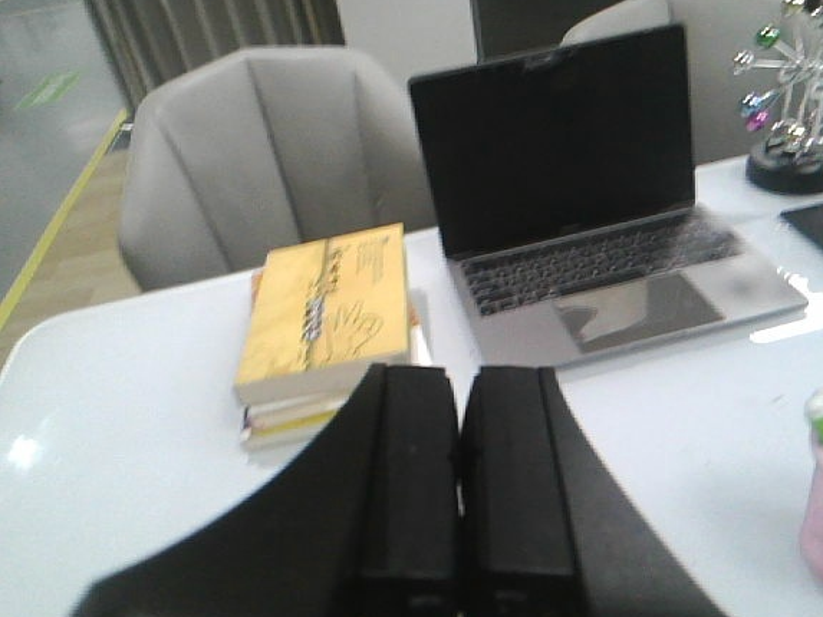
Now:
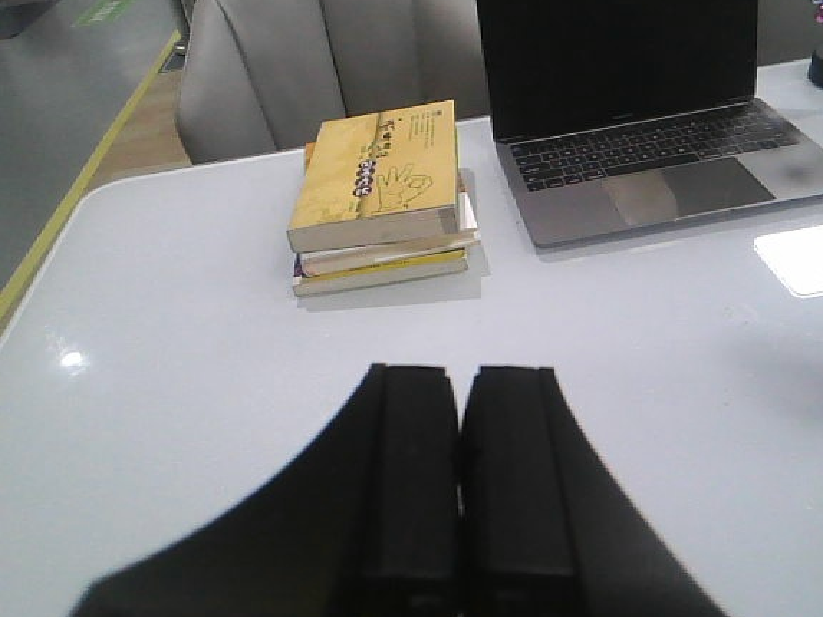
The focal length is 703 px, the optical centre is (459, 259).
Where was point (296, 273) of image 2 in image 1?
[246, 426]
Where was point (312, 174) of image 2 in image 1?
[259, 315]
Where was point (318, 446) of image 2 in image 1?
on the gripper
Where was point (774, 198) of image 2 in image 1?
[723, 318]
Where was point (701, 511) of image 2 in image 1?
out of view
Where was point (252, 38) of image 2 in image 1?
[195, 152]
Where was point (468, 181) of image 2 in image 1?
[421, 307]
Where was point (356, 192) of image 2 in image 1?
[305, 337]
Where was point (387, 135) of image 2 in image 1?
[334, 267]
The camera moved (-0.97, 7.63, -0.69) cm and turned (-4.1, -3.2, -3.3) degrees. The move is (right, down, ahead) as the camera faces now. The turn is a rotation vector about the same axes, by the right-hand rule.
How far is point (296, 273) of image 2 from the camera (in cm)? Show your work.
In image 1: (246, 426)
Lens distortion: small
Without the rotation = (246, 426) rotated by (4.1, 3.2, 3.3) degrees = (283, 361)
Parallax in y = 361 - 273 = 88 px
Pixels from centre = 361 - 259 = 102 px
Depth = (focal length * move down - pixels from centre * move ahead) / parallax = (703 * 7.63 - 102 * (-0.69)) / 88 = (5363.89 - (-70.38)) / 88 = 5434.27 / 88 = 61.8 cm
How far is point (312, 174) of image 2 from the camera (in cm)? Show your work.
In image 1: (259, 315)
Lens distortion: small
Without the rotation = (259, 315) rotated by (4.1, 3.2, 3.3) degrees = (300, 254)
Parallax in y = 254 - 174 = 80 px
Pixels from centre = 254 - 259 = -5 px
Depth = (focal length * move down - pixels from centre * move ahead) / parallax = (703 * 7.63 - (-5) * (-0.69)) / 80 = (5363.89 - 3.45) / 80 = 5360.44 / 80 = 67.0 cm
